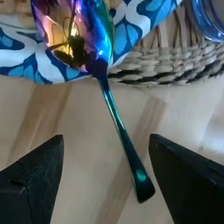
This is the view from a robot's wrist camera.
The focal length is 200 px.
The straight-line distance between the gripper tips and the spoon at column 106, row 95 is 5 centimeters.
